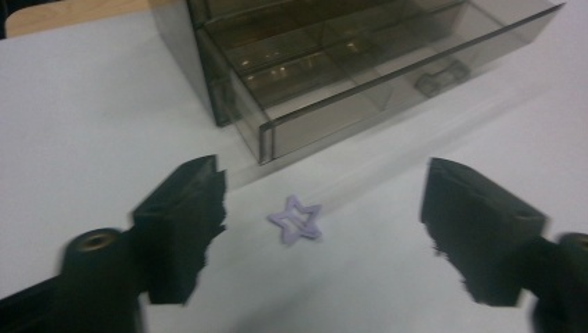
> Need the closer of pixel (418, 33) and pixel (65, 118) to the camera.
pixel (65, 118)
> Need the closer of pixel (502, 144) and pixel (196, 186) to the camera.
pixel (196, 186)
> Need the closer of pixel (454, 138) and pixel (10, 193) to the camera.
pixel (10, 193)
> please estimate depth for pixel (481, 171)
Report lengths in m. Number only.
0.194
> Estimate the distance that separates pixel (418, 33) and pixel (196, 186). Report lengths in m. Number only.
0.241
